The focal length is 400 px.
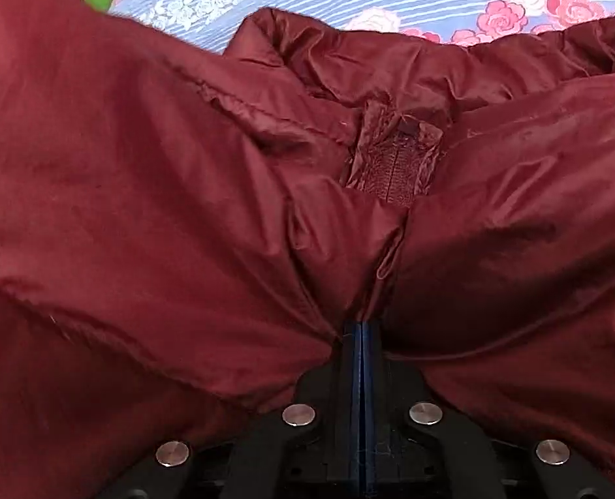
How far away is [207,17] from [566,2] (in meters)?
0.354

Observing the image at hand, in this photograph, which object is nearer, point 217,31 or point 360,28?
point 360,28

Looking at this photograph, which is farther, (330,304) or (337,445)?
(330,304)

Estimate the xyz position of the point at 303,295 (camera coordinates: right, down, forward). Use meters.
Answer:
(-0.001, 0.014, 0.118)

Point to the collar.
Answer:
(428,59)

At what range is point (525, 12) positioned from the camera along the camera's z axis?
0.164m

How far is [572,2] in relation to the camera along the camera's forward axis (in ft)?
0.479

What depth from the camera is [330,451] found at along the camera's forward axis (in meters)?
0.069

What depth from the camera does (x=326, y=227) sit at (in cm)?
12.0

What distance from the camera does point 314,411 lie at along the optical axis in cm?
7.5

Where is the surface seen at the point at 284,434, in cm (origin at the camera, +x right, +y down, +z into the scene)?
(-0.5, 3.4, 7.0)

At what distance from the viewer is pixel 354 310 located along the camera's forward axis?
11.9 centimetres

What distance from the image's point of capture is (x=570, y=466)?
0.051 m

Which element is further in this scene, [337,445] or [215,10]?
[215,10]

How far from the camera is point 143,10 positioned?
416 mm

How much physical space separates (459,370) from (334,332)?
0.039 meters

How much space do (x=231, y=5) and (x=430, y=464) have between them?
0.424 m

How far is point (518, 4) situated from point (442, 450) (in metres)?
0.219
